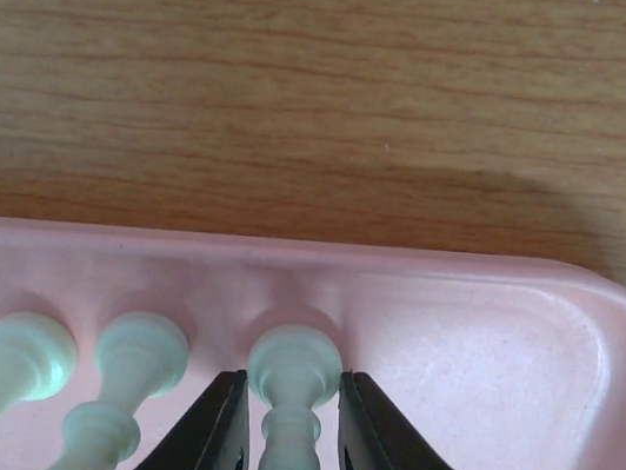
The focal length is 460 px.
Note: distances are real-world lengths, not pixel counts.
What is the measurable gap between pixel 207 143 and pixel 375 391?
0.053 meters

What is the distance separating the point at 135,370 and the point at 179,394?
2.1 cm

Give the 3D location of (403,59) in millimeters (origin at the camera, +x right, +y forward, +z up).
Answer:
(15, 77, 29)

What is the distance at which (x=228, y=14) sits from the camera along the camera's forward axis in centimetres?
7.4

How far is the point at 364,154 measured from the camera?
8.4cm

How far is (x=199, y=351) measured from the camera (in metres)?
0.098

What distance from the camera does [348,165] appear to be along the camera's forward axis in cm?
8.4

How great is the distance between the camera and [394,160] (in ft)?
0.276

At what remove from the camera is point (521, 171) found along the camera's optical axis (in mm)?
85

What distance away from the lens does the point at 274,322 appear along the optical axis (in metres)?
0.094

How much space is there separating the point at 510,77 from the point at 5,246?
0.099m

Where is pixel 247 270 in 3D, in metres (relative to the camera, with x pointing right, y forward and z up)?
(-0.013, 0.090, -0.007)

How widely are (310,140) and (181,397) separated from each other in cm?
6.4

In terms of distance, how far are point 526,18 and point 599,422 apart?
8.6 cm

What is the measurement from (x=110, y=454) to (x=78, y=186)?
0.048 m

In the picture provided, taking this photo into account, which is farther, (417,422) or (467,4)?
(417,422)

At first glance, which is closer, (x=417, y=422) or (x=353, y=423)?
(x=353, y=423)

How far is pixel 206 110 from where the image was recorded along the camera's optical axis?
3.17 inches

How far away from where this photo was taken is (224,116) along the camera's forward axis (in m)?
0.081

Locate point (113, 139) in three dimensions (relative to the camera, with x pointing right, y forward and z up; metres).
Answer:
(-0.037, 0.082, 0.017)
